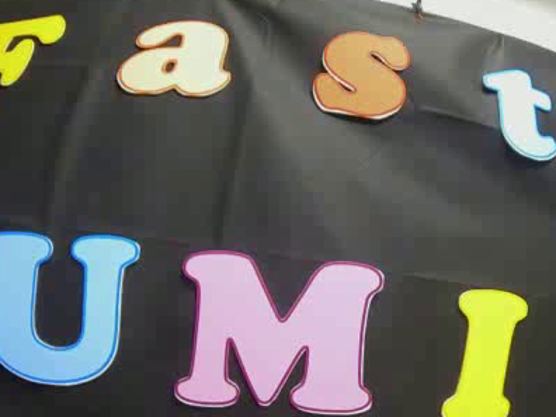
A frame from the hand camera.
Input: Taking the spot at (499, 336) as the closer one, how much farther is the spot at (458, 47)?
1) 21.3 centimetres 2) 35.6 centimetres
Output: 1)
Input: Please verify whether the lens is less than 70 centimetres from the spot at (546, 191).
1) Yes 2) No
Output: 2)
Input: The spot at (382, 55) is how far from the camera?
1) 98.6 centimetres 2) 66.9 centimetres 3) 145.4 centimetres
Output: 1)
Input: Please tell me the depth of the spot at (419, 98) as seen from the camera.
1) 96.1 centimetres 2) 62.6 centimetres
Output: 1)
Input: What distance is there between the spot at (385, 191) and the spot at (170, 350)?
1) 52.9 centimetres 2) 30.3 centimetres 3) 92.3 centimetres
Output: 1)
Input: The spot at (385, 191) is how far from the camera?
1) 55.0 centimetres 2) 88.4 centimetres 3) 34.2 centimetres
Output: 2)
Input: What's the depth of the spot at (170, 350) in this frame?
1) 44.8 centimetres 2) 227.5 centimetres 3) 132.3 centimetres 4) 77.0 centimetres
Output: 4)
